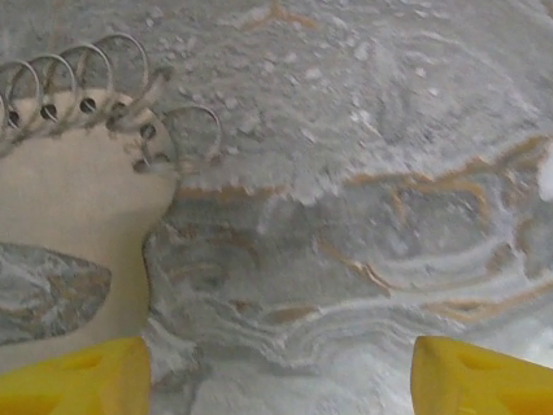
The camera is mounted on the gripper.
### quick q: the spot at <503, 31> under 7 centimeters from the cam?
no

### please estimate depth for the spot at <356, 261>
14.9 centimeters or so.

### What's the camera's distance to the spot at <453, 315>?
Somewhere near 15.3 centimeters.

